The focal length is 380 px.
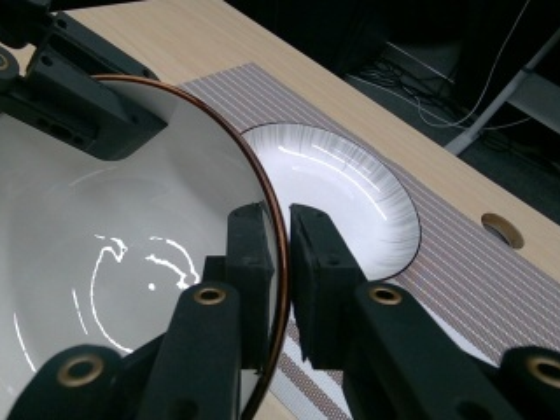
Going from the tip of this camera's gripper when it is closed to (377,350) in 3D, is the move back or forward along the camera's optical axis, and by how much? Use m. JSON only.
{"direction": "back", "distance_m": 0.055}

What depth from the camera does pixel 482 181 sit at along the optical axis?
1.628 feet

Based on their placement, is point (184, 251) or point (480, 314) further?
point (480, 314)

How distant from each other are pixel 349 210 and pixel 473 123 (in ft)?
6.32

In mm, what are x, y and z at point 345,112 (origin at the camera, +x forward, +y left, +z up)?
(498, -83, 125)

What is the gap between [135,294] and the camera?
133mm

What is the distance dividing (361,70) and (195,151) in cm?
216.5

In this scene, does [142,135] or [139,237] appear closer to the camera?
[142,135]

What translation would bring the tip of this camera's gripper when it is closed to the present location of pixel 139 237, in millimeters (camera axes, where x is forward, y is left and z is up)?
(24, 50, -4)

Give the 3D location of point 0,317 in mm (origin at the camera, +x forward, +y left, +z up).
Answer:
(125, 99, -38)

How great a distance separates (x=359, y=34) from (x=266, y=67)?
1373mm

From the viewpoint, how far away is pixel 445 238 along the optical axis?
15.53 inches

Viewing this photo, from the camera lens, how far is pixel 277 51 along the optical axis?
55.2 cm

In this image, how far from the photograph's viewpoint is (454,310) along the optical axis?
335mm

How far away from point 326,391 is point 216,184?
19.4 centimetres

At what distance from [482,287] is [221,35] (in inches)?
17.52

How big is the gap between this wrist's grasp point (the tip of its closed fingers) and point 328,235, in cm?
3.4

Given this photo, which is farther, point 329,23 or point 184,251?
point 329,23

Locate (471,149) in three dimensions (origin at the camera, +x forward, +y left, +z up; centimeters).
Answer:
(193.3, -92.0, 29.2)

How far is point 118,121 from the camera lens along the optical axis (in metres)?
0.11

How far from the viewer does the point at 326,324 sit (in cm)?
6.9

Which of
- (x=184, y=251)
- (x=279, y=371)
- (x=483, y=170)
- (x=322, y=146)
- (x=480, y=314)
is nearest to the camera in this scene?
(x=184, y=251)

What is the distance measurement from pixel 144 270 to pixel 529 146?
2326 millimetres

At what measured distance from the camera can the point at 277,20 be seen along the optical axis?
1717 mm

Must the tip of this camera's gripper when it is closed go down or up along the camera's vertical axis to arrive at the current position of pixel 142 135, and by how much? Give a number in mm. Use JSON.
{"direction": "up", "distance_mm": 27}

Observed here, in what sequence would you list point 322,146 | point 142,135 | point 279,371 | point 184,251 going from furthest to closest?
point 322,146
point 279,371
point 184,251
point 142,135

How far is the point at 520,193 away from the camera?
1.81m
